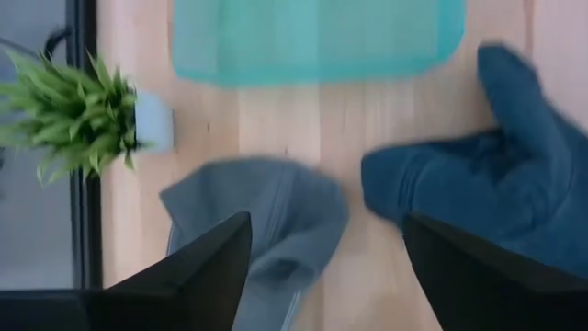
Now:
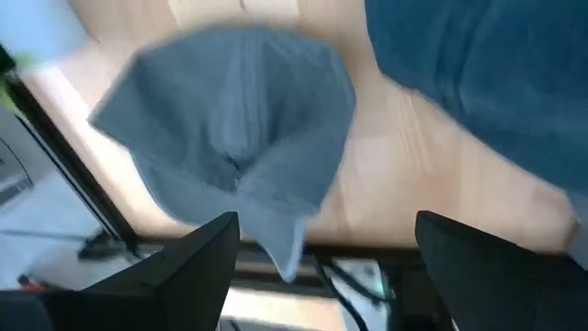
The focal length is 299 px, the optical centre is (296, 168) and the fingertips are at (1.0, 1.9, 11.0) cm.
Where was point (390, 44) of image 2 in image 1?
[373, 186]
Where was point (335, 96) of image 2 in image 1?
[333, 215]
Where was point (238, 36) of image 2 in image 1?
[280, 166]
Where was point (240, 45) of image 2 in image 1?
[280, 171]
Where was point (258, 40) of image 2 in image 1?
[293, 171]
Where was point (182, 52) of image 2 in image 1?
[237, 167]
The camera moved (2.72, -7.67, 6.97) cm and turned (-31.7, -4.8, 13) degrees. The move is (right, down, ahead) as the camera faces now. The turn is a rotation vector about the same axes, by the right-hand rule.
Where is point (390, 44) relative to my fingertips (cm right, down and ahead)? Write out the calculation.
In image 1: (373, 186)
Lens distortion: small
With the camera's turn undone = (373, 186) rotated by (31.7, 4.8, -13) degrees = (396, -20)
Parallax in y = -20 - 44 = -64 px
Pixels from centre = -20 - 168 = -188 px
Depth = (focal length · move down - pixels from centre · move ahead) / parallax = (299 · (-7.67) - (-188) · 6.97) / (-64) = (-2293.33 - (-1310.36)) / (-64) = -982.97 / (-64) = 15.4 cm
Right of the camera = (x - centre x) · depth / focal length = (390 - 296) · 15.4 / 299 = 4.8 cm
Down from the camera = (y - centre y) · depth / focal length = (44 - 168) · 15.4 / 299 = -6.4 cm
From the fingertips = (right, down, depth) - fingertips = (4.8, -6.4, 15.4) - (1.0, 1.9, 11.0) = (3.8, -8.3, 4.4) cm
Would closing now pinch that exact spot? no
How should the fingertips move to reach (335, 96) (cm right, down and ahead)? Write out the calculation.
In image 1: (333, 215)
Lens distortion: small
With the camera's turn undone = (333, 215) rotated by (31.7, 4.8, -13) degrees = (353, 29)
Parallax in y = 29 - 96 = -67 px
Pixels from centre = 29 - 168 = -139 px
Depth = (focal length · move down - pixels from centre · move ahead) / parallax = (299 · (-7.67) - (-139) · 6.97) / (-67) = (-2293.33 - (-968.83)) / (-67) = -1324.5 / (-67) = 19.8 cm
Right of the camera = (x - centre x) · depth / focal length = (335 - 296) · 19.8 / 299 = 2.6 cm
Down from the camera = (y - centre y) · depth / focal length = (96 - 168) · 19.8 / 299 = -4.8 cm
From the fingertips = (right, down, depth) - fingertips = (2.6, -4.8, 19.8) - (1.0, 1.9, 11.0) = (1.6, -6.7, 8.8) cm
Would closing now pinch that exact spot? no
